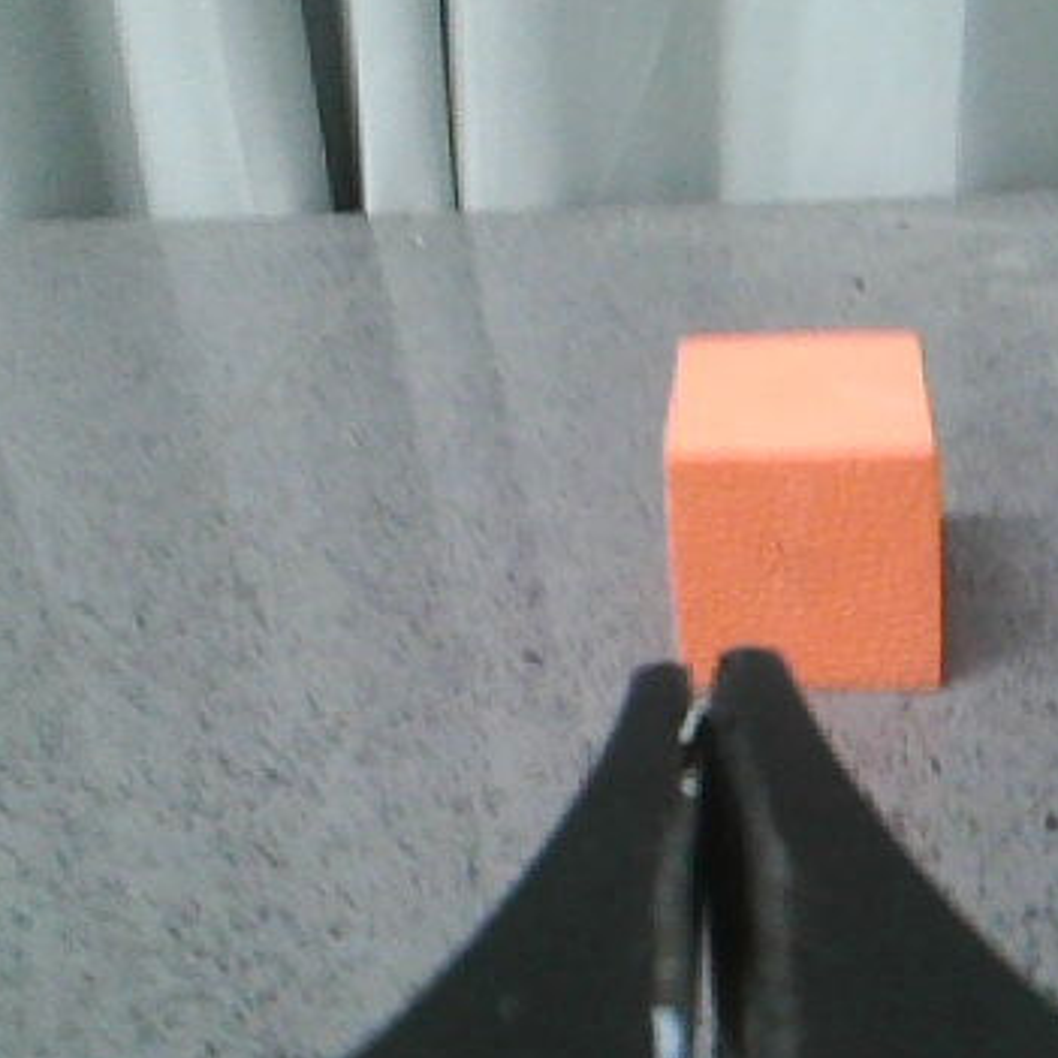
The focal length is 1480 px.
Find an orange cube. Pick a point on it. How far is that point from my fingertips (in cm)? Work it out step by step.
Where the fingertips would meet: at (739, 770), depth ≈ 11.7 cm
Orange cube: at (803, 450), depth ≈ 31.4 cm
Ahead = object depth - fingertip depth = 31.4 - 11.7 = 19.7 cm
Right of the fingertips ≈ 1.9 cm
Down from the fingertips ≈ -1.3 cm
Total distance = sqrt(ahead^2 + right^2 + down^2) = sqrt(19.7^2 + 1.9^2 + (-1.3)^2) = 19.8 cm
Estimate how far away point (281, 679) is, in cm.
35.2
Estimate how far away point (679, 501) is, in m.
0.320
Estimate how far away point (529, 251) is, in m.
0.642
